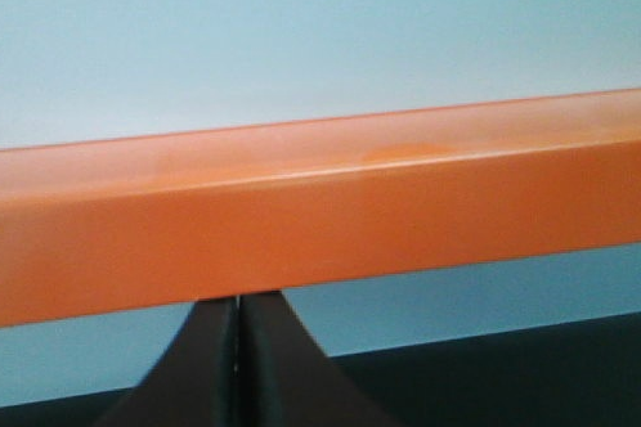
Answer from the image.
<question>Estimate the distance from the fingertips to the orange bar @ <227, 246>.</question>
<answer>22 millimetres</answer>
